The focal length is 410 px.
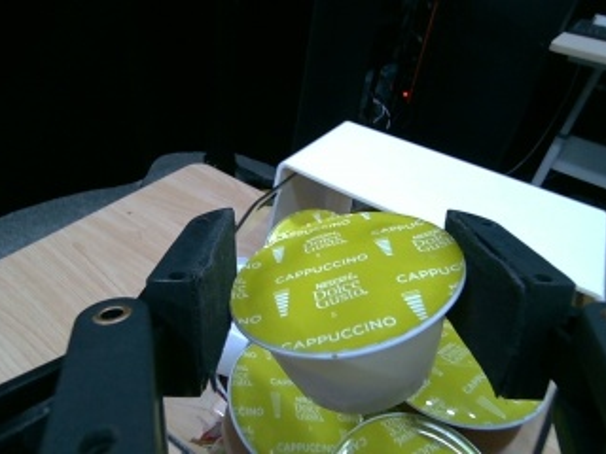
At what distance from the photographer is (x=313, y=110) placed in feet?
3.95

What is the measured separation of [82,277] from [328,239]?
0.42 meters

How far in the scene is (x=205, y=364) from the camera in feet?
0.26

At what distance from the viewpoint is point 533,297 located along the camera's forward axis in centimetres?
7.2

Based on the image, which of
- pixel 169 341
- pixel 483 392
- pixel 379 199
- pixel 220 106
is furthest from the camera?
pixel 220 106

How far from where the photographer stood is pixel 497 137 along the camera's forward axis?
4.926 ft

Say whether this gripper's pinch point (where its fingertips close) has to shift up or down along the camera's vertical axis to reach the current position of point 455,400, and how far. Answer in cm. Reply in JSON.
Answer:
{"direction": "down", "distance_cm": 4.6}

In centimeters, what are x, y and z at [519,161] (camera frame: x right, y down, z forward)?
(94.3, -28.4, 177.9)

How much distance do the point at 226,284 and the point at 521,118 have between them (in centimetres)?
155.3

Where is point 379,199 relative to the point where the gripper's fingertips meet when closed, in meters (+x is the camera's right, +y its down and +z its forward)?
(0.024, -0.020, 0.063)

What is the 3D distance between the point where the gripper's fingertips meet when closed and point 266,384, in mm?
59

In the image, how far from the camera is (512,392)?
79 millimetres

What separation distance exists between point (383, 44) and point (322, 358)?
179.4cm

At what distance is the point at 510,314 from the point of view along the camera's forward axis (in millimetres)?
76

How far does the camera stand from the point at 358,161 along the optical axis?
7.82 inches

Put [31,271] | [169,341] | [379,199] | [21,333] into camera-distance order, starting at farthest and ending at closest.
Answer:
1. [31,271]
2. [21,333]
3. [379,199]
4. [169,341]

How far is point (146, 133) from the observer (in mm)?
1244

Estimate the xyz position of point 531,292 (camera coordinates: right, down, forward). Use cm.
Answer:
(4.0, 1.2, 7.2)

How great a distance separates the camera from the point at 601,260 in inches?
6.19

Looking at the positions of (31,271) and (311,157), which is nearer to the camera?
(311,157)

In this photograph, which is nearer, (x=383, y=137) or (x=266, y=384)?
(x=266, y=384)

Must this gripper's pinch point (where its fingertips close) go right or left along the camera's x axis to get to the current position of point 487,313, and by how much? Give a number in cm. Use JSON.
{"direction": "right", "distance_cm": 2.9}

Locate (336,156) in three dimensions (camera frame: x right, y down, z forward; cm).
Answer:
(1.6, -3.5, 20.1)

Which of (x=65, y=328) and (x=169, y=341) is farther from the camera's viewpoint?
(x=65, y=328)

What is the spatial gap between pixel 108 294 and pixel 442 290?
16.65 inches

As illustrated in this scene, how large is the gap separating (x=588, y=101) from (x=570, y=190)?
45.9 cm

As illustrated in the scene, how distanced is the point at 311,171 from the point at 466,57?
1.59m
